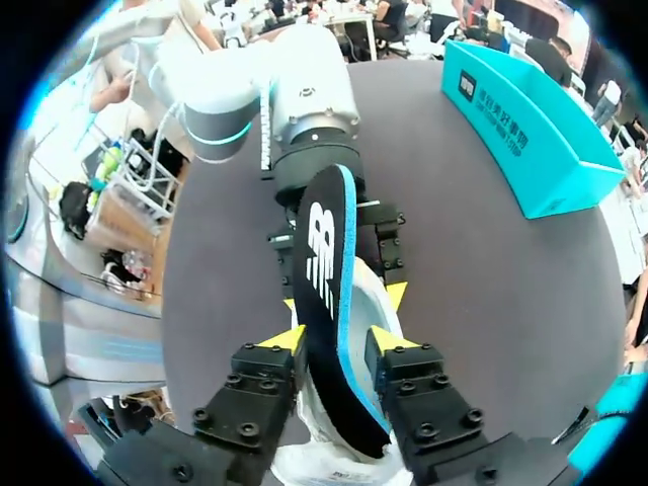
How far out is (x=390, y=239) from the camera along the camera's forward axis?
0.647 ft

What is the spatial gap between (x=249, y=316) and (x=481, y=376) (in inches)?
12.04

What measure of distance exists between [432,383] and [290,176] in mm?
156

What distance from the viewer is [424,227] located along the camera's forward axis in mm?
256

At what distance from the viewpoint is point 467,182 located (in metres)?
0.266

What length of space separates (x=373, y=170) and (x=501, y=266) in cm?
22.8

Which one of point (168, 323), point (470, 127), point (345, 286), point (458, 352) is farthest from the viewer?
point (470, 127)

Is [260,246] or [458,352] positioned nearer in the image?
[458,352]

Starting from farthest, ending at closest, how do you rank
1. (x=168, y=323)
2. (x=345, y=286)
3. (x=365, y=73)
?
1. (x=365, y=73)
2. (x=168, y=323)
3. (x=345, y=286)

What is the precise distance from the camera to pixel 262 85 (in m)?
0.168

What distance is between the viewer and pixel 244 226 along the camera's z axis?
0.309m

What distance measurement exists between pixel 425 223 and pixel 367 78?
0.433 meters

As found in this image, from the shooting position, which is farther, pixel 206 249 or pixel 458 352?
pixel 206 249

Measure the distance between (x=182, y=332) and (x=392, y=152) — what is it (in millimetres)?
456

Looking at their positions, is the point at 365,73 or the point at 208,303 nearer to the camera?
the point at 208,303

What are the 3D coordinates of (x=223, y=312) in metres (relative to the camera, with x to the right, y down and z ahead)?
(-0.167, 0.091, 0.267)

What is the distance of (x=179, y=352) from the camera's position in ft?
0.838

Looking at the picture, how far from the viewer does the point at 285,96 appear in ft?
0.556

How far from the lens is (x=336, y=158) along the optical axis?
0.154 m

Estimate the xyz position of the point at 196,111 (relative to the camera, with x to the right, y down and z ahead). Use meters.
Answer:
(-0.153, -0.148, 0.155)

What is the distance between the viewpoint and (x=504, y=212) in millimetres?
239

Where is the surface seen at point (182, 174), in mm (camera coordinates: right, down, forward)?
(-1628, -777, 1686)

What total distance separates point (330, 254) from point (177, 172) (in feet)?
8.071
